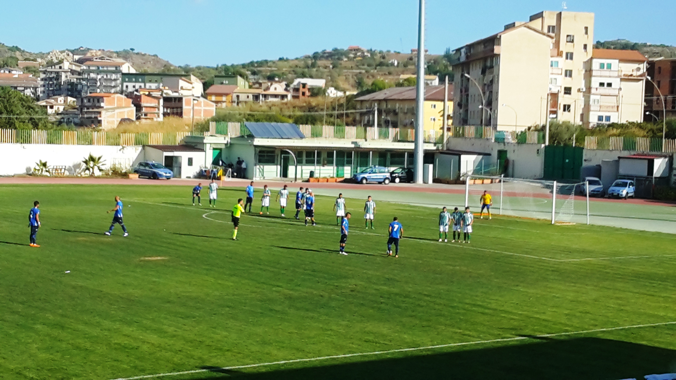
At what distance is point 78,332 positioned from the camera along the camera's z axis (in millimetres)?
15594

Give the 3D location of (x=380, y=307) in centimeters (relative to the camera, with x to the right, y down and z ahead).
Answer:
(109, 301, 1919)

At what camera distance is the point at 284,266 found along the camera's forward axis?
24469 millimetres

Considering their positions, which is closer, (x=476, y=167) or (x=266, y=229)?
(x=266, y=229)

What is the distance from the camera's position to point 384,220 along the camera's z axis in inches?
1582

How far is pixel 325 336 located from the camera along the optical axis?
53.1 ft

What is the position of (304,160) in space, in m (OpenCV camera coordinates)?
(-3.32, -2.91, 74.56)

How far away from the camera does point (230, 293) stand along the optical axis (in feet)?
66.1

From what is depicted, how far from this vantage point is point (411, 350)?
50.8ft

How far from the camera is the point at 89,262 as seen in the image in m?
23.6

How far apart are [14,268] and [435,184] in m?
55.5

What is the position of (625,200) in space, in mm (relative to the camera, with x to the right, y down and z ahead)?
(23364, 850, 61062)

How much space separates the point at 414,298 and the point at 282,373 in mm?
7441

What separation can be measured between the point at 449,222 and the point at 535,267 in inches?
243

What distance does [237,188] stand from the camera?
5891cm

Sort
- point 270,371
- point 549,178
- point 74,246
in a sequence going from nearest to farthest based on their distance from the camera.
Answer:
point 270,371 → point 74,246 → point 549,178

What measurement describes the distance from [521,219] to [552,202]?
2.24 metres

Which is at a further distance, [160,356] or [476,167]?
[476,167]

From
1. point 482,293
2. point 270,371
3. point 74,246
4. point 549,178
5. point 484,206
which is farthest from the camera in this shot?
point 549,178

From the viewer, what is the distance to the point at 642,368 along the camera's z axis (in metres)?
14.5

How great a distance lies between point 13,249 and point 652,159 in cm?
5319

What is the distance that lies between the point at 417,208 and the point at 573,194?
467 inches
